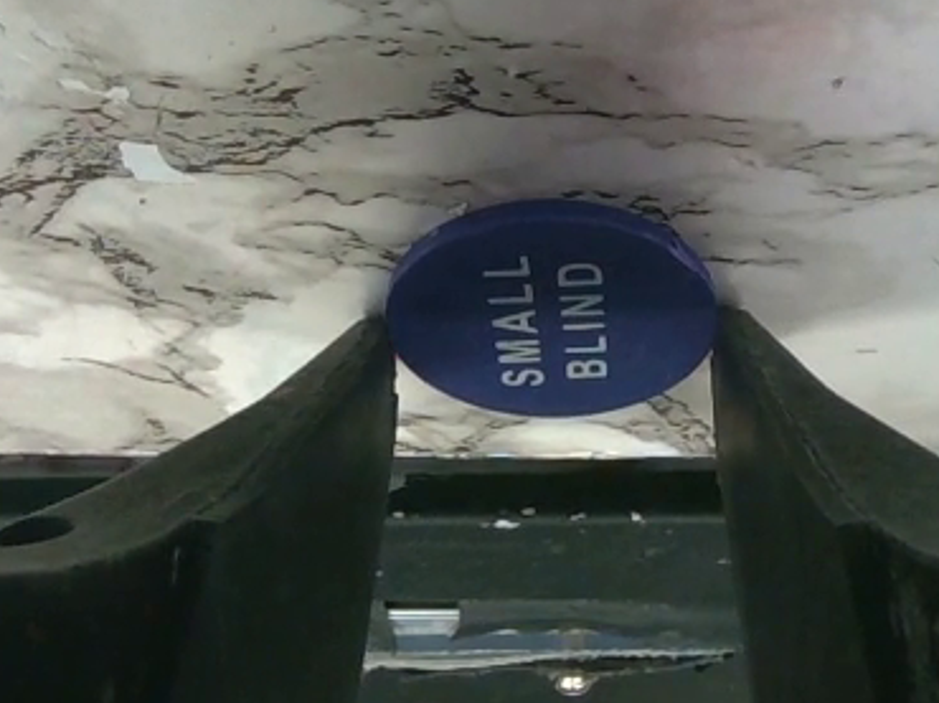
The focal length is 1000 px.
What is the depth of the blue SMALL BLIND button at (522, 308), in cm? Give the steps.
Actual size ~ 4.6 cm
Edges: (387, 308), (714, 308)
Size in the image = 714 - 387 = 327 px
Depth = focal length * actual size / size in the image = 1000 * 4.6 / 327 = 14.1 cm
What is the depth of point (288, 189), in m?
0.127
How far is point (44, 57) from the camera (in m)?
0.111
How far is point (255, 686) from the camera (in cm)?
7.8
